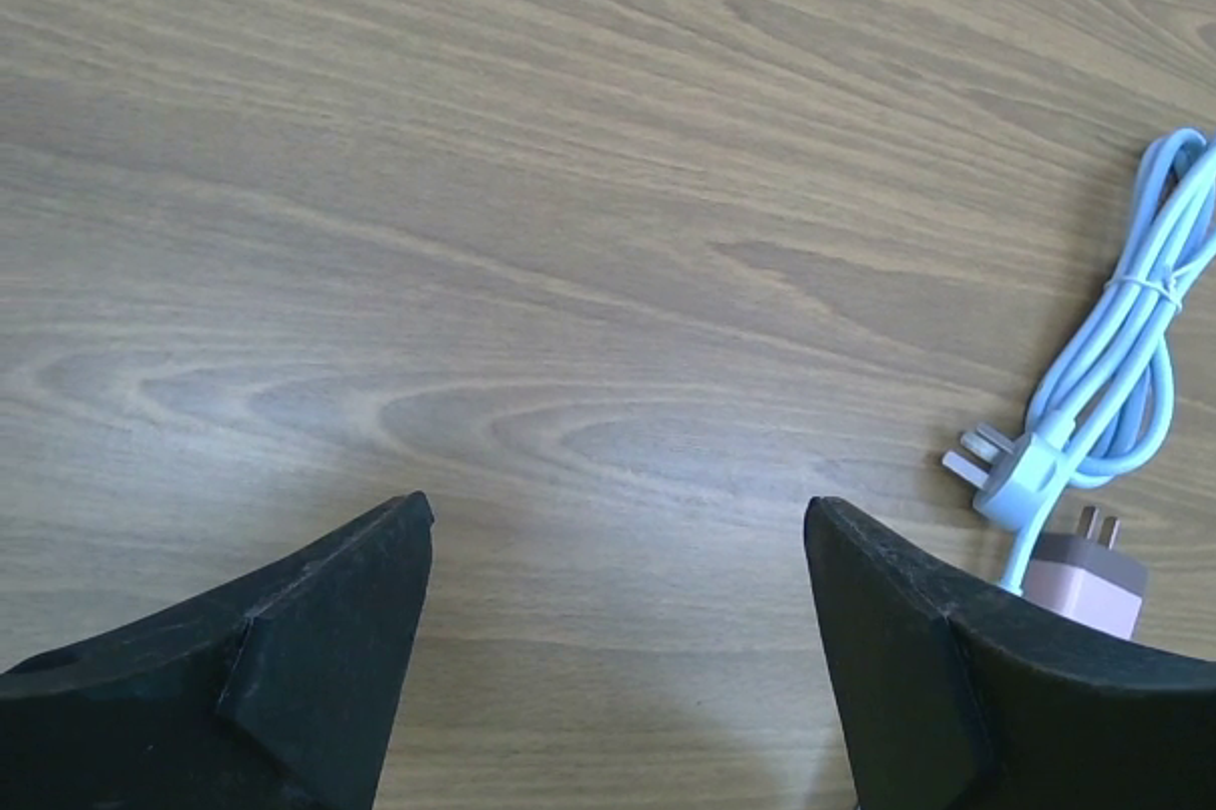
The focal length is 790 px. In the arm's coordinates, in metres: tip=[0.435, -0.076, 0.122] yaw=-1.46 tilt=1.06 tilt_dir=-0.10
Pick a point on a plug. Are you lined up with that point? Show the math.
Plug: at (1082, 577)
Where the gripper would land if lowered vertically: (512, 522)
Error right in the image ≈ 0.213 m
Error up in the image ≈ -0.023 m
Image right, in the arm's axes = (cos(yaw), sin(yaw)) = (cos(-1.46), sin(-1.46)) = (0.111, -0.994)
Image up, in the arm's axes = (-sin(yaw), cos(yaw)) = (0.994, 0.111)
Move = error right × image right + error up × image up = 0.213 × (0.111, -0.994) + (-0.023) × (0.994, 0.111) = (0.001, -0.214) m
Goal = tip + move = (0.435, -0.076) + (0.001, -0.214) = (0.436, -0.290) m
Distance to move = √(0.001² + (-0.214)²) = 0.214 m
Lined up (within 0.02 m)? 0.214 ≥ 0.02, so no
